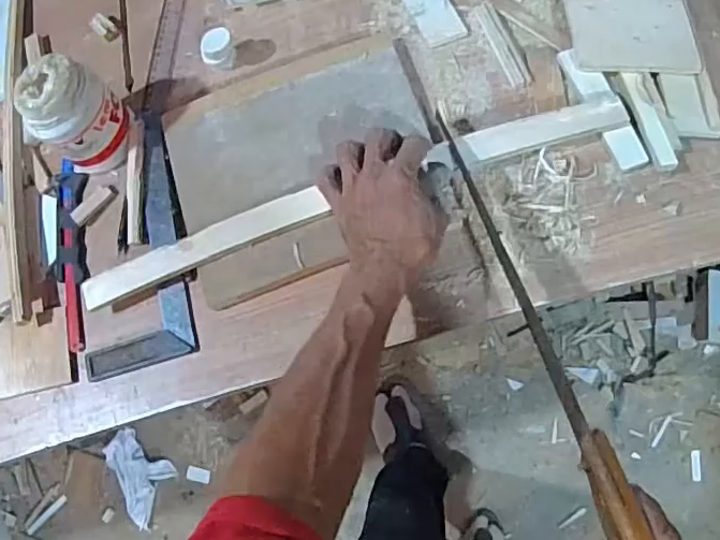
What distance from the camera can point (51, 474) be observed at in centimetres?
135.8

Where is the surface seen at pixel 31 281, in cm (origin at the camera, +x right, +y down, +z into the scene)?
(-33.0, -0.2, 60.8)

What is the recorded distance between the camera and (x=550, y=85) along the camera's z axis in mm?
604

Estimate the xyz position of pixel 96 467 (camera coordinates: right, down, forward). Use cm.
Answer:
(-60.0, 41.7, 135.5)

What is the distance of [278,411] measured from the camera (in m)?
0.386

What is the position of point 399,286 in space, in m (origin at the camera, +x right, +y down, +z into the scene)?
(0.029, 0.012, 0.483)

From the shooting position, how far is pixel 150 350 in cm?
58.9

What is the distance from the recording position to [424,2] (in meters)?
0.640

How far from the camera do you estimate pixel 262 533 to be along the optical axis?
32.6cm

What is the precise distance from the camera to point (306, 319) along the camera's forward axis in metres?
0.584

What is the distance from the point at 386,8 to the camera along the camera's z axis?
0.651 m

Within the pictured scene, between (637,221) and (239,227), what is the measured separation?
0.355 meters

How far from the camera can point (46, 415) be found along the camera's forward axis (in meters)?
0.593

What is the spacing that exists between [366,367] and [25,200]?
0.434m
